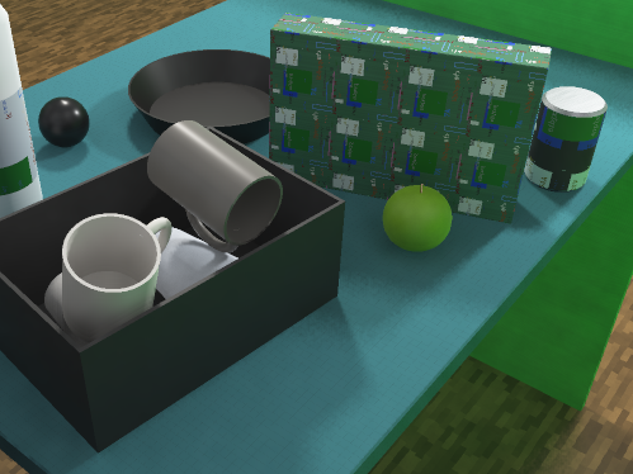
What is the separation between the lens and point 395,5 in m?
1.513

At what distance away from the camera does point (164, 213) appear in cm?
89.3

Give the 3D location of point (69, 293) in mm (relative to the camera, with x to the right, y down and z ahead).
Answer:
(-200, 46, 643)

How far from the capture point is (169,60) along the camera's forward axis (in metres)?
1.204

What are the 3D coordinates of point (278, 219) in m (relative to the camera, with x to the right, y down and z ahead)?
(-0.041, -0.018, 0.867)

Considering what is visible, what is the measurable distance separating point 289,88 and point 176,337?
1.253ft

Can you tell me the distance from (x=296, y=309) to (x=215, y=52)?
0.564 m

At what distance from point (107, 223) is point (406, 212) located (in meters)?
0.345

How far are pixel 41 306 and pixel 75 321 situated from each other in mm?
171

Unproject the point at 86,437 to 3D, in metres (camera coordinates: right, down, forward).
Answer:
(-0.196, 0.172, 0.681)

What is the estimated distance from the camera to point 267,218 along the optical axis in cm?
75.4

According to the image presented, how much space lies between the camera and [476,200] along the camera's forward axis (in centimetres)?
96.9

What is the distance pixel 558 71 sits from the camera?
131.1cm

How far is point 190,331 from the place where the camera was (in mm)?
696

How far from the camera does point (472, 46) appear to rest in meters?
0.895

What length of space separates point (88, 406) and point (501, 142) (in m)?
0.532

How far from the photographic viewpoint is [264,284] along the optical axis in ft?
2.451
